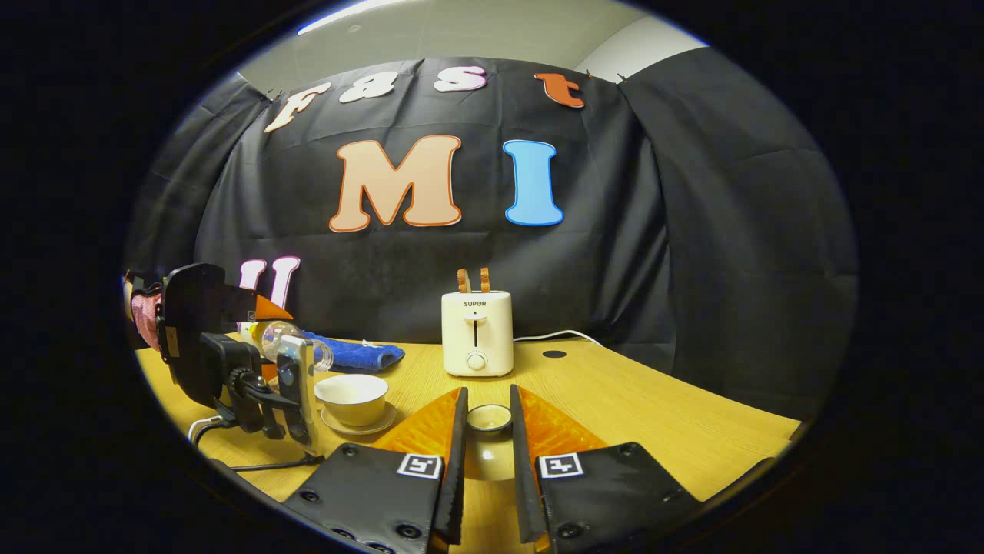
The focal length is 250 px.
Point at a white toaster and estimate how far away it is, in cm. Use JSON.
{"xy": [477, 312], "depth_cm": 42.6}
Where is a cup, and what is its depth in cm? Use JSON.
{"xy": [350, 395], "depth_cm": 23.6}
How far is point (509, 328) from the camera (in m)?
0.44
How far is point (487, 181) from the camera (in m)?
0.68
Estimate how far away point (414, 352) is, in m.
0.60
